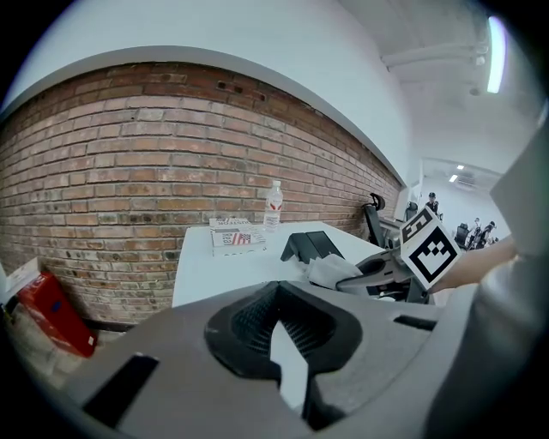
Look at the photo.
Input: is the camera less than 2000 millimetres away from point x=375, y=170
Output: Yes
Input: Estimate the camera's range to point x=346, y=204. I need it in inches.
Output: 40.4
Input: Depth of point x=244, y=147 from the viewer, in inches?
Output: 20.7
